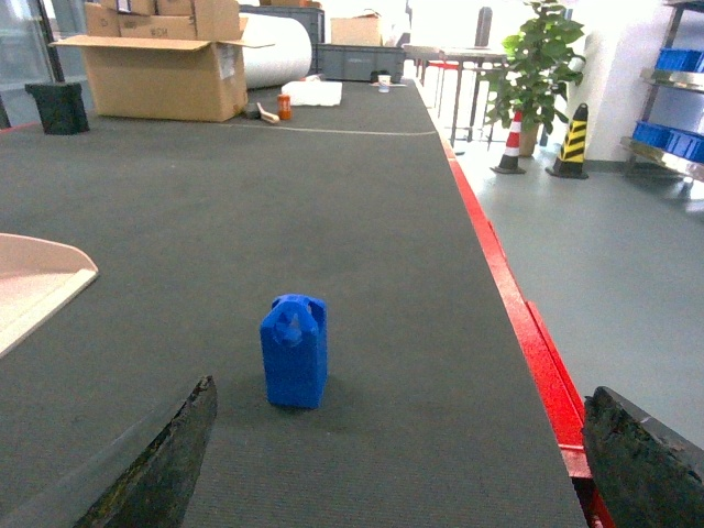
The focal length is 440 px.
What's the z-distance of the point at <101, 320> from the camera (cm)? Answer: Estimated at 48 cm.
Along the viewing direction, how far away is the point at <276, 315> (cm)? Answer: Roughly 33 cm from the viewpoint.
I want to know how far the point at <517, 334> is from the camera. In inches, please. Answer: 19 in or so.
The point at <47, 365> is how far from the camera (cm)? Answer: 41 cm, roughly.
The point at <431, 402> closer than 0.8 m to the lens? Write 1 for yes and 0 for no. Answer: 1
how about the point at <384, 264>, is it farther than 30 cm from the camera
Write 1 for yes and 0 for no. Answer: 1
